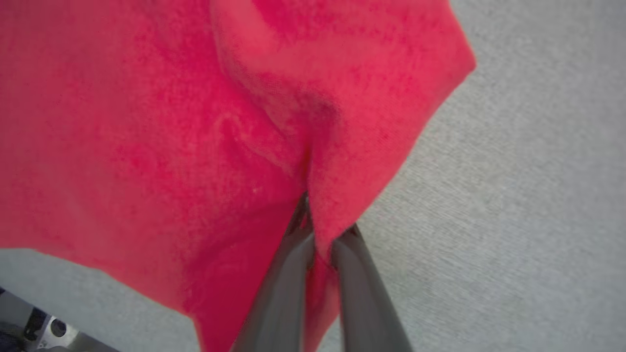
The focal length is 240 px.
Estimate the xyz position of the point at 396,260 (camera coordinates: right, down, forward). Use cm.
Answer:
(4.8, 4.9, 13.5)

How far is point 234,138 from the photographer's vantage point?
11.9cm

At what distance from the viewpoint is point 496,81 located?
0.133 m

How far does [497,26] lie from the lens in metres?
0.132

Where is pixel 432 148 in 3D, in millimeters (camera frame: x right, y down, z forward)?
(66, -14, 131)

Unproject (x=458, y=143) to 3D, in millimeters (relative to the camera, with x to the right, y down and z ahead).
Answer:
(81, -17, 132)

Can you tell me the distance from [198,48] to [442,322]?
20.4cm

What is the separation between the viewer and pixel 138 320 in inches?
5.44

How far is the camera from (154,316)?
0.449 ft

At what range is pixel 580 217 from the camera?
14.2 cm

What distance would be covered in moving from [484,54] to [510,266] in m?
0.126

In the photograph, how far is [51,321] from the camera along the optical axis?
0.139 meters

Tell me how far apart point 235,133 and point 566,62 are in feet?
0.658

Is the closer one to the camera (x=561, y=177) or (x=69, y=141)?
(x=69, y=141)

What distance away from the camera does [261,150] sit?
117mm

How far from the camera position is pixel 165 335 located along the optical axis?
140 mm

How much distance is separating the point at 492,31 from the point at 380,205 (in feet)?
0.388

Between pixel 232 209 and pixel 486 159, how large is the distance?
14.3 cm

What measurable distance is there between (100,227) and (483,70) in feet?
0.745
